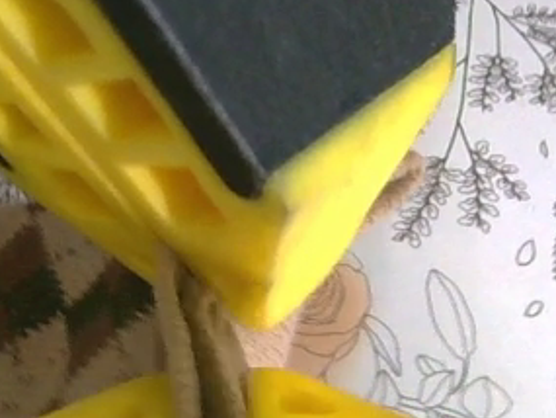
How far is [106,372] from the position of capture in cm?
14.7

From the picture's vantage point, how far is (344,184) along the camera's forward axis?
78 millimetres

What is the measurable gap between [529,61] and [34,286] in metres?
0.14

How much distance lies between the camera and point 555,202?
187mm

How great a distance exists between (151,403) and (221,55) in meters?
0.04

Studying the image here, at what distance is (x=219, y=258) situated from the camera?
8.4 cm

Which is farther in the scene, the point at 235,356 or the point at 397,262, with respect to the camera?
the point at 397,262

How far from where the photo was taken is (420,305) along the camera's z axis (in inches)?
6.88

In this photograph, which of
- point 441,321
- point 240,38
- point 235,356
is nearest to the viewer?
point 240,38

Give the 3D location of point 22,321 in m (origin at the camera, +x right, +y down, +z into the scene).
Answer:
(-0.054, 0.024, 0.159)

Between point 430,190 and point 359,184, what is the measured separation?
4.30 inches

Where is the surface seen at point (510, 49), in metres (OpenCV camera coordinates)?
(0.062, -0.043, 0.208)

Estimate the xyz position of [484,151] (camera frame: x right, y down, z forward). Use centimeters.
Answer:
(5.1, -1.5, 19.3)

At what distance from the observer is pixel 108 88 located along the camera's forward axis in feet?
0.24

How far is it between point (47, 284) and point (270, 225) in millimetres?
101

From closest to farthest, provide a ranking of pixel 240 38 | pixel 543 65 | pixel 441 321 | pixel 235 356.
pixel 240 38, pixel 235 356, pixel 441 321, pixel 543 65

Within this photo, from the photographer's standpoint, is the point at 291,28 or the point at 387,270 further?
the point at 387,270

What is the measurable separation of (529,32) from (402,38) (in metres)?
0.14

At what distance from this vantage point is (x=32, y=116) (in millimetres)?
79

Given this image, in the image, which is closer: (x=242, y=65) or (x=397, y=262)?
(x=242, y=65)

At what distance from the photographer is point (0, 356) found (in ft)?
0.51

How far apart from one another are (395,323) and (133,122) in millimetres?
112

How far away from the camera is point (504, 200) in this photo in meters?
0.19
